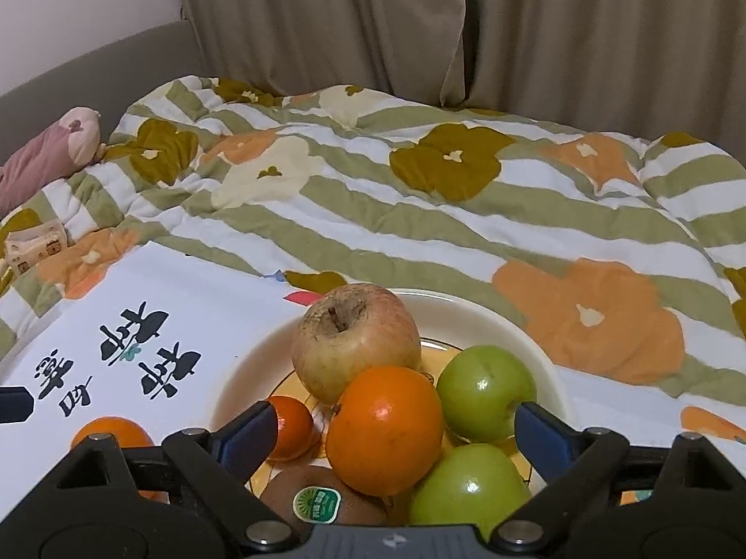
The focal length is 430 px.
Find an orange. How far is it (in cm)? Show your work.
Pixel: (385, 433)
Edge pixels: (333, 417), (440, 445)
Apparent size = sqrt((440 - 333)^2 + (445 - 417)^2) = 111 px
Physical size ≈ 4.7 cm
Distance = focal length * physical size / apparent size = 430 * 4.7 / 111 = 18.2 cm
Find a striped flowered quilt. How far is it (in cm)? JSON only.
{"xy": [643, 262], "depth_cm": 57.9}
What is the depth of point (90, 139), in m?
0.862
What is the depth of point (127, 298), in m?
0.358
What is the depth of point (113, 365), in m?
0.297
